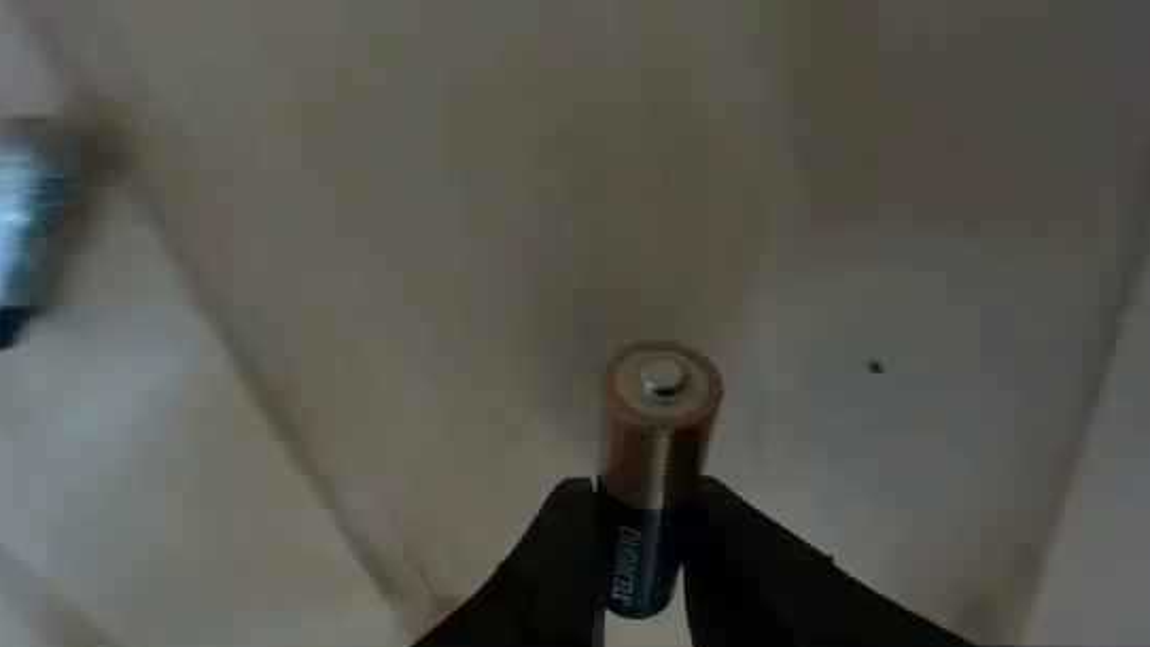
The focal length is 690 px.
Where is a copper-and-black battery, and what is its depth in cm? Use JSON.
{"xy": [665, 385], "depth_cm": 8.2}
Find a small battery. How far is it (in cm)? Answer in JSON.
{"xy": [32, 177], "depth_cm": 9.4}
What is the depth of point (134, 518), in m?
0.153
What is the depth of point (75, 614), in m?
0.184
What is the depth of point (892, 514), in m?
0.123
